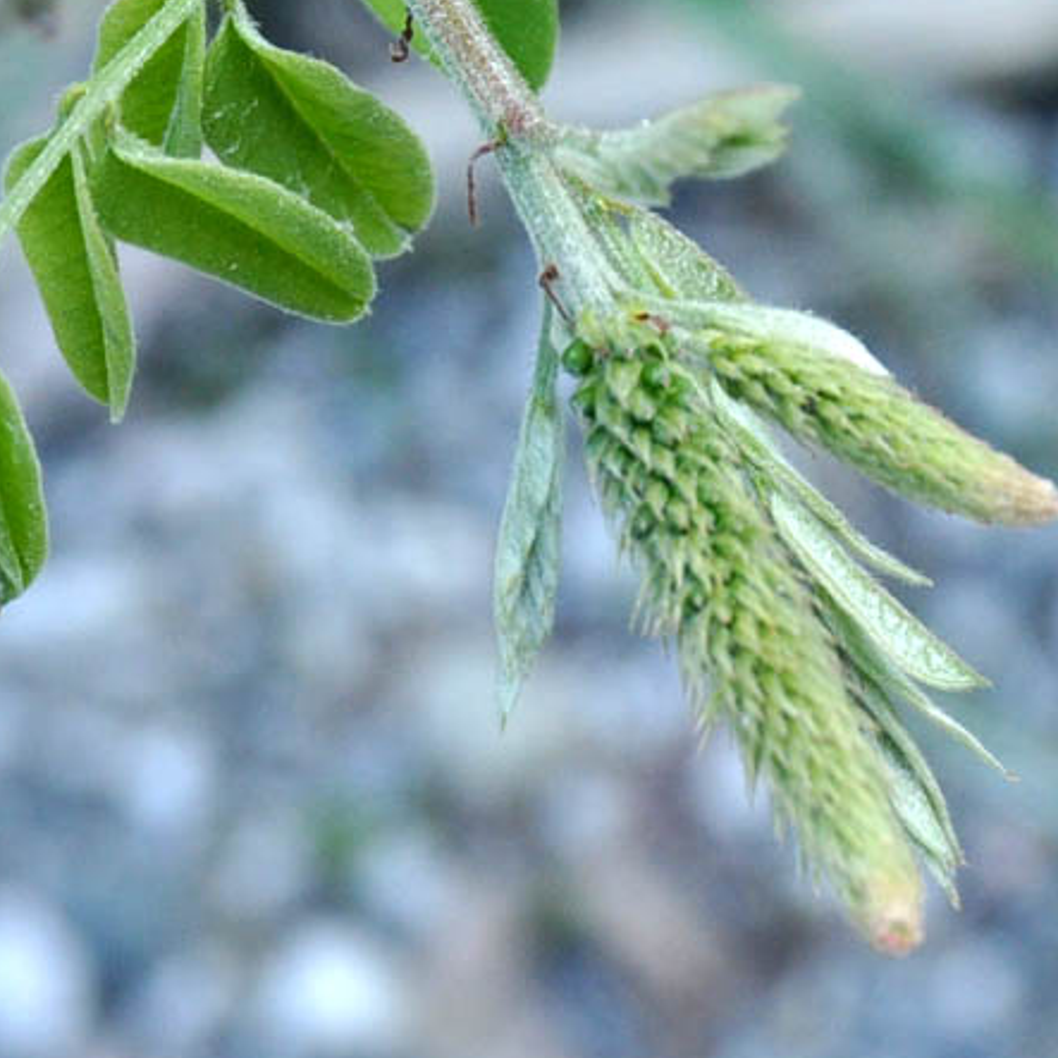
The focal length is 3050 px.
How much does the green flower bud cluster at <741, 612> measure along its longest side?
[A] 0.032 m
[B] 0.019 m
A
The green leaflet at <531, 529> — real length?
0.020 m.
